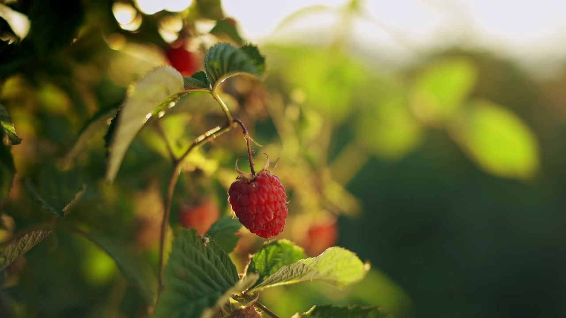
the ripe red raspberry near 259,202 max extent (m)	0.03
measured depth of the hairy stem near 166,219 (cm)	21
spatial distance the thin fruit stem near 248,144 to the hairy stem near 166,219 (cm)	4
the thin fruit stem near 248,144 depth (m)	0.19
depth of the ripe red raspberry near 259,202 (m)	0.20
